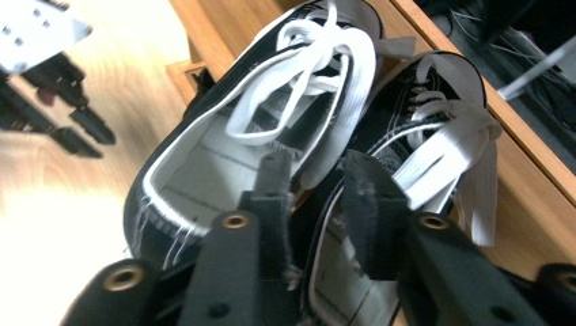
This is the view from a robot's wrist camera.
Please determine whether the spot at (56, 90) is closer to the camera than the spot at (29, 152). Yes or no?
Yes.
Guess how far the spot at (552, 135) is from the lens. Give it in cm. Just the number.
126.6
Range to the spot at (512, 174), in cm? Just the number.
22.2
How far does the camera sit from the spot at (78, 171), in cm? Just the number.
35.3
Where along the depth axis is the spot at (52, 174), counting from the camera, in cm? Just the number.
34.7
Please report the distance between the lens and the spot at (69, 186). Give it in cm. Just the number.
34.5
